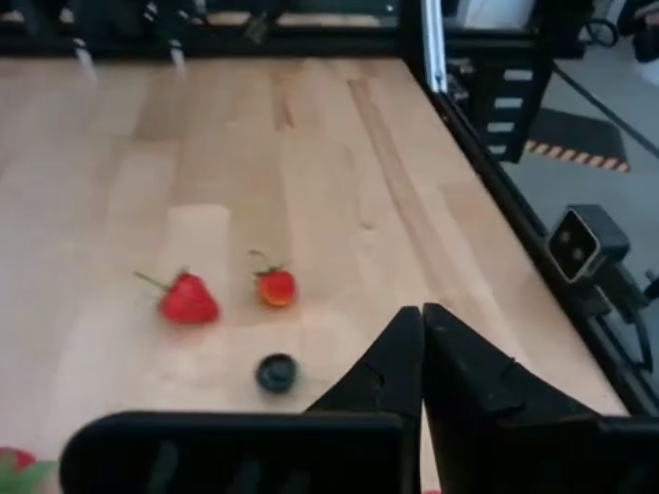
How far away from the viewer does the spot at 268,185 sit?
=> Roughly 410 mm
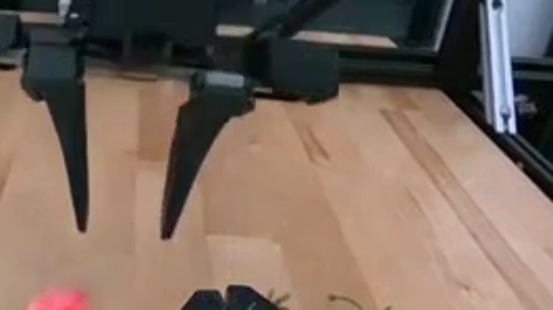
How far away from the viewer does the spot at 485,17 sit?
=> Roughly 734 mm
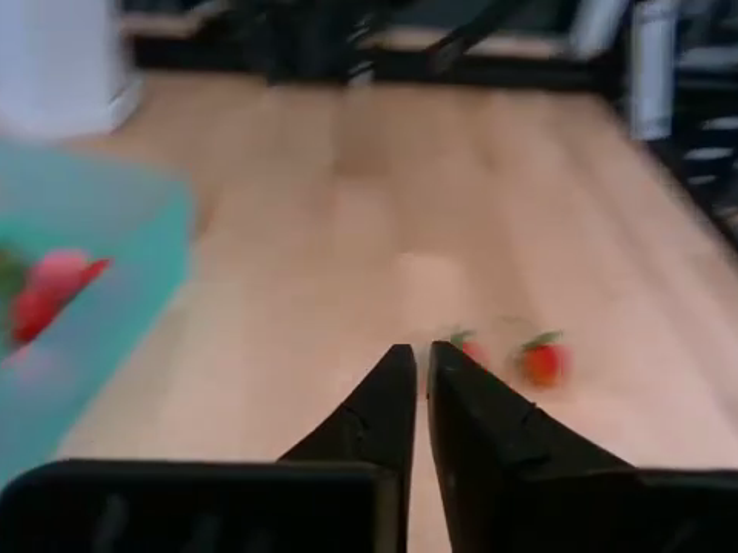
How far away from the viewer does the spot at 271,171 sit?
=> Roughly 449 mm
